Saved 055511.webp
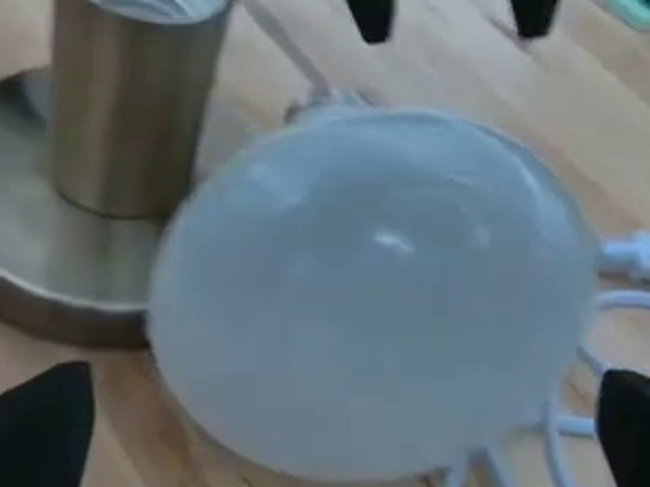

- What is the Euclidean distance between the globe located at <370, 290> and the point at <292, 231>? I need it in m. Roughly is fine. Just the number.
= 0.02
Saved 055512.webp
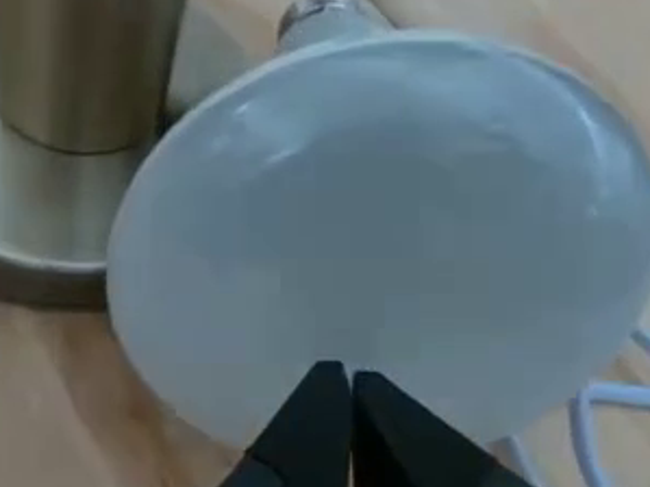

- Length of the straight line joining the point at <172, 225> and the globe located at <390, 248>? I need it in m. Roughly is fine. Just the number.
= 0.04
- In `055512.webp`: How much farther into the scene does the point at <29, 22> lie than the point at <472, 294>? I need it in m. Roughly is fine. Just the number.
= 0.02
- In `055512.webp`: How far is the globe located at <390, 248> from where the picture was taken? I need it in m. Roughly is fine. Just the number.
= 0.12
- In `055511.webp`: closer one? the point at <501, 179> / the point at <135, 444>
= point at <501, 179>
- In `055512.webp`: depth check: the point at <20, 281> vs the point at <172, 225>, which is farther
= point at <20, 281>
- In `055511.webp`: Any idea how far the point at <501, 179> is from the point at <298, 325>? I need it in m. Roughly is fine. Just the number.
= 0.05
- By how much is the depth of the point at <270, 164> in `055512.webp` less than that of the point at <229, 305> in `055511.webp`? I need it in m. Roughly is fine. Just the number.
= 0.03
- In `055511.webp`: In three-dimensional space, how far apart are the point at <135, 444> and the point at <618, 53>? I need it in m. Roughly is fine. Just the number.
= 0.33
